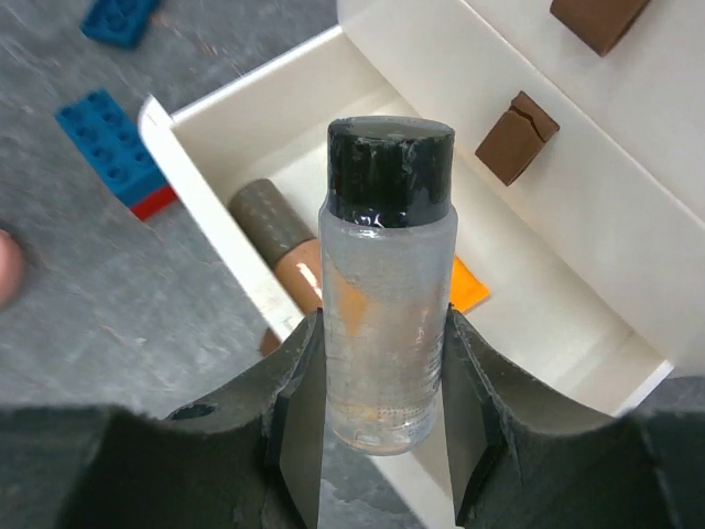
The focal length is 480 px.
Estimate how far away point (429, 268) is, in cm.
11.5
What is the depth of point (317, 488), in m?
0.109
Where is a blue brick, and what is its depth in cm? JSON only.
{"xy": [97, 126], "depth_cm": 26.3}
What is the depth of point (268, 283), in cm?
20.6
